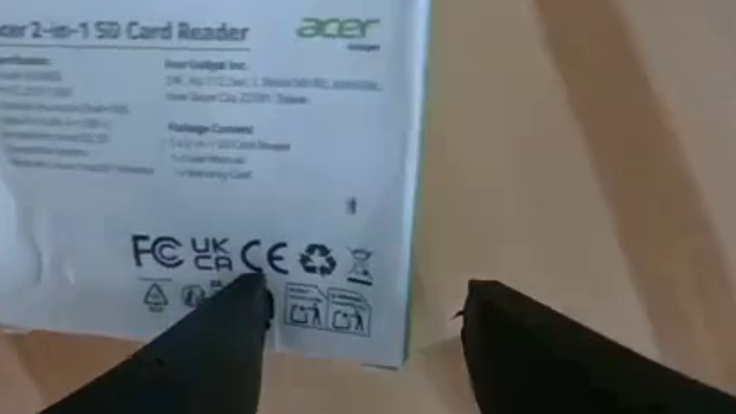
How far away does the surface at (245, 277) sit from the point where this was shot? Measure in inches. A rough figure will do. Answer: It's 4 in away.
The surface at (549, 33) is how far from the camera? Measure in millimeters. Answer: About 85 mm.
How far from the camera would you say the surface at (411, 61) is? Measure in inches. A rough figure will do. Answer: Roughly 3 in from the viewpoint.
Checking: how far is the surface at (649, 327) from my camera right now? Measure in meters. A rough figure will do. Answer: Maybe 0.10 m.
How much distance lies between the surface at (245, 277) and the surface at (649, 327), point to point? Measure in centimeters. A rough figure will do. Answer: approx 7 cm
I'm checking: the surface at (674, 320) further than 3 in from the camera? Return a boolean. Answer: true
